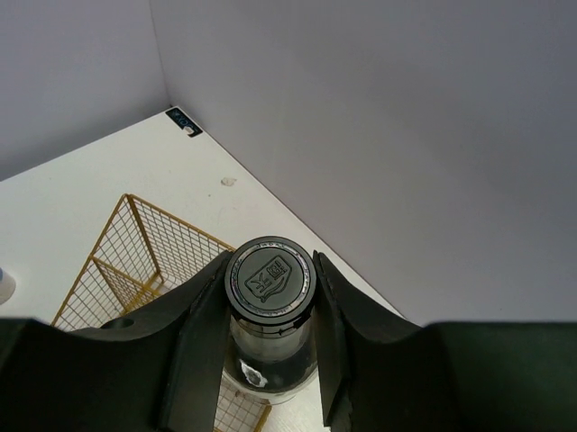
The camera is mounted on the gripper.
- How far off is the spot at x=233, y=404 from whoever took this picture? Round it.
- 50 centimeters from the camera.
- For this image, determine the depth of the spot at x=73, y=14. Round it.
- The depth is 62 centimeters.
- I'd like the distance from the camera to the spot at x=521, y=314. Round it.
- About 43 centimeters from the camera.
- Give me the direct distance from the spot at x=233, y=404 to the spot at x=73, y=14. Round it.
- Around 71 centimeters.
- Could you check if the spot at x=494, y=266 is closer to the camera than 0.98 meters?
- yes
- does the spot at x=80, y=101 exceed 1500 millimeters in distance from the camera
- no
